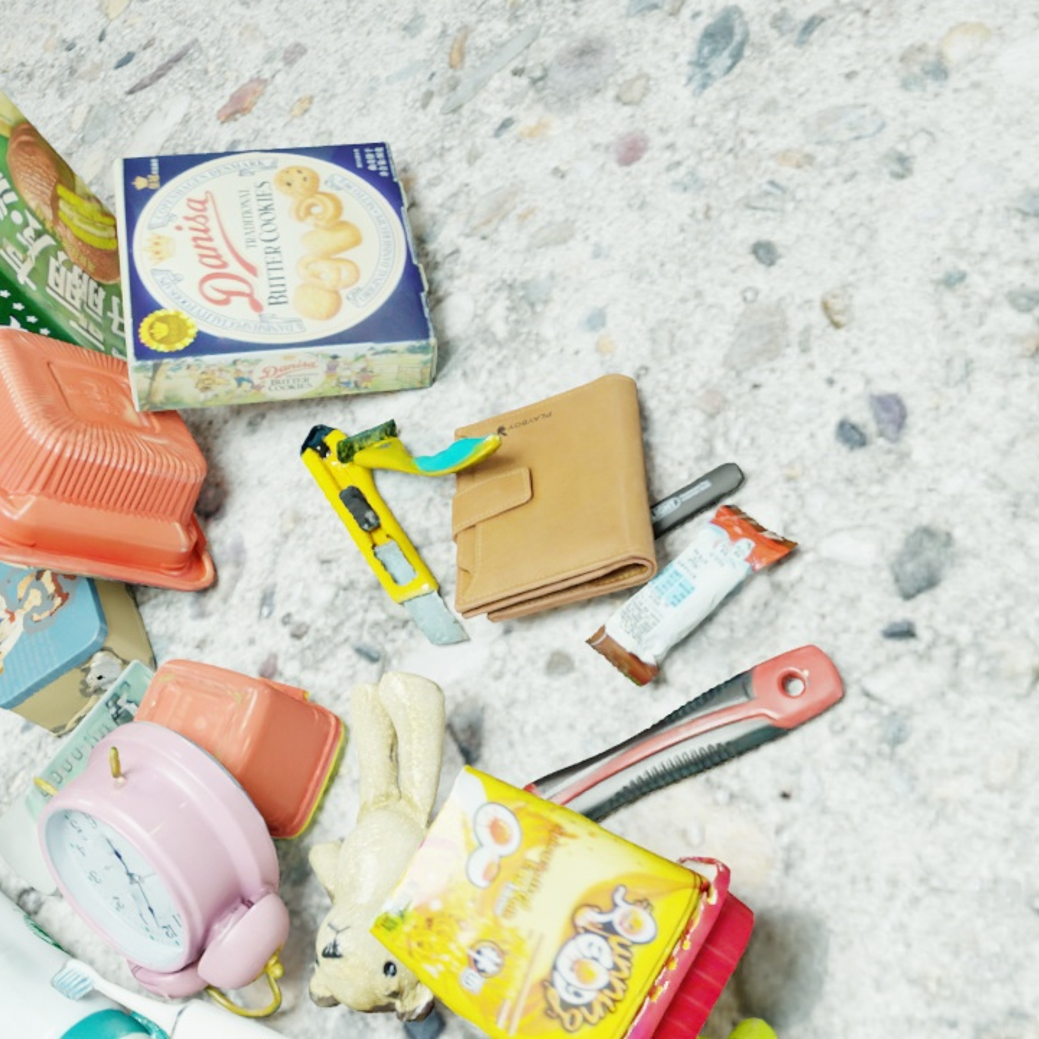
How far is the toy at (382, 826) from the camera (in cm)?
61.6
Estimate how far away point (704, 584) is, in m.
0.630
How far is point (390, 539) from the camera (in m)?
0.750
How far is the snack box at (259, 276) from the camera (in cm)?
82.1
